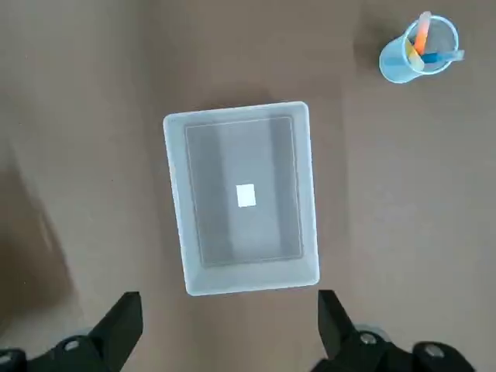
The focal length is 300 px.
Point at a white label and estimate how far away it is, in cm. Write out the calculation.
Location: (245, 191)
Endpoints: (244, 184), (247, 206)
Apparent size = sqrt((247 - 244)**2 + (206 - 184)**2) = 22 px
Actual size ~ 4.6 cm
Distance from the camera = focal length * actual size / apparent size = 300 * 4.6 / 22 = 62.7 cm
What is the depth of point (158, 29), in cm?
56.7
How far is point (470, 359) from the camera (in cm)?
66.1
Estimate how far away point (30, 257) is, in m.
0.64
